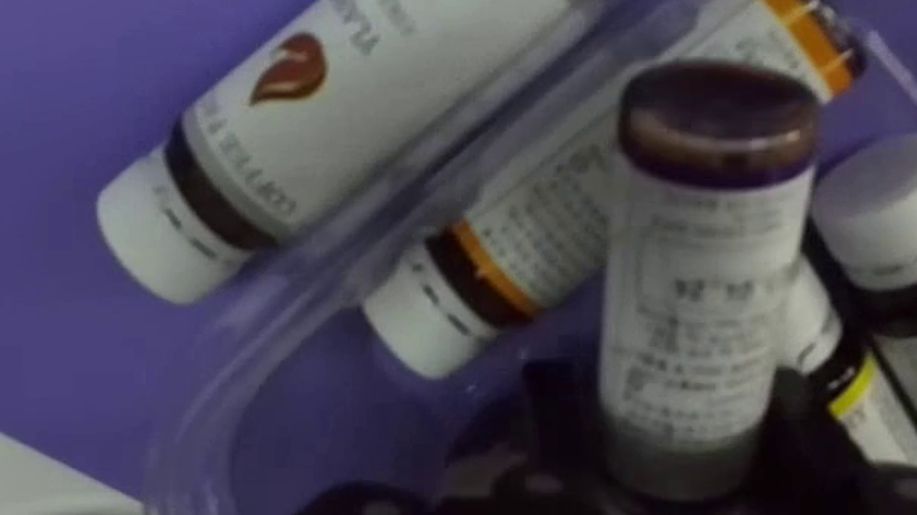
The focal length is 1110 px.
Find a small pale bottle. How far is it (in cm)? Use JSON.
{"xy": [710, 294], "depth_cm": 13.5}
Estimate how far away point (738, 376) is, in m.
0.143
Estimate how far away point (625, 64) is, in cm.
15.5
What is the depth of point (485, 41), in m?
0.140
